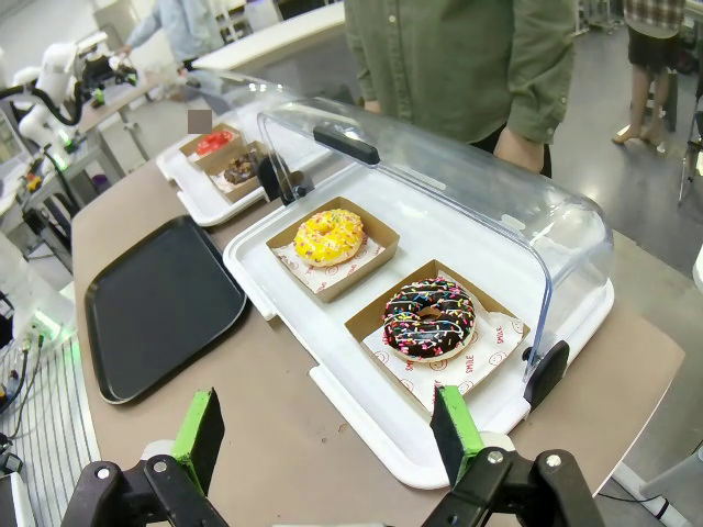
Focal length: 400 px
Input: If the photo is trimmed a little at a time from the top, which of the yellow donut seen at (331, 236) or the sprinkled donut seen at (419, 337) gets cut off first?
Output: The yellow donut
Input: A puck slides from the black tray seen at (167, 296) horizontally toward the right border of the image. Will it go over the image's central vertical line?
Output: Yes
